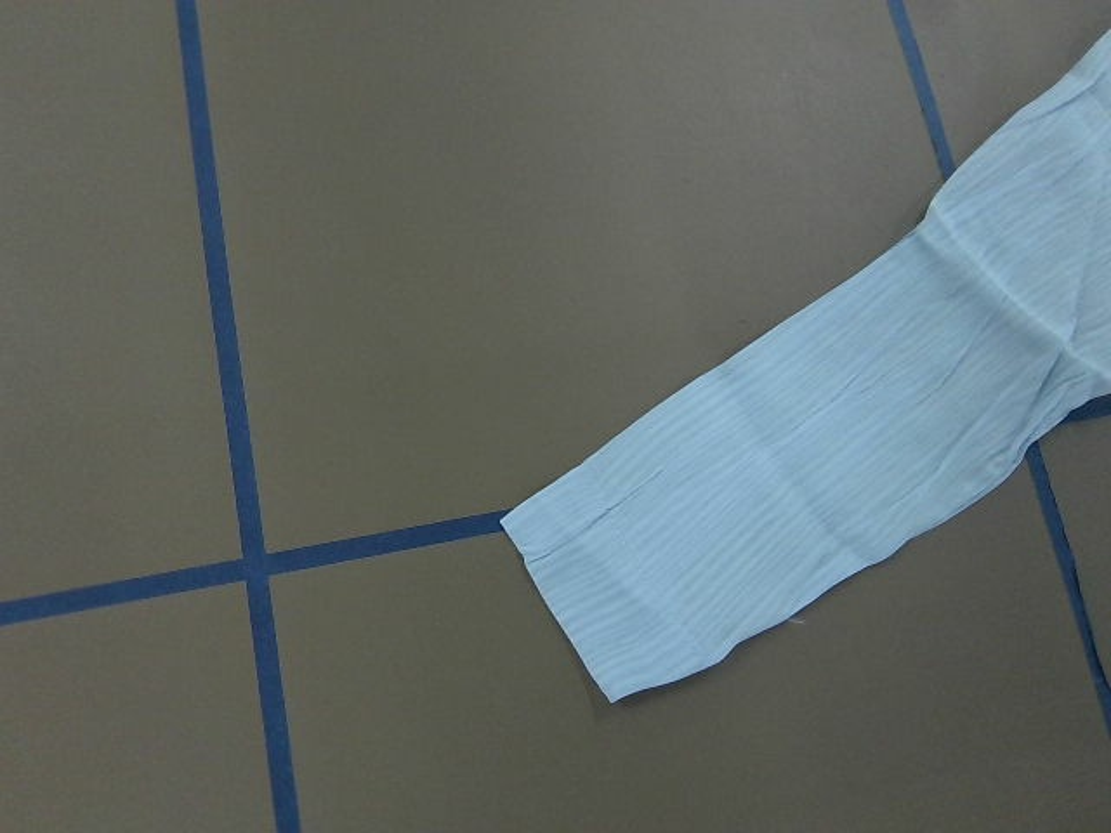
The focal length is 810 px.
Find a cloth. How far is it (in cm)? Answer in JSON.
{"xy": [893, 400], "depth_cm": 42.7}
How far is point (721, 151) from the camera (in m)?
0.444
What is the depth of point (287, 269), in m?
0.400
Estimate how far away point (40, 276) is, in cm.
38.3
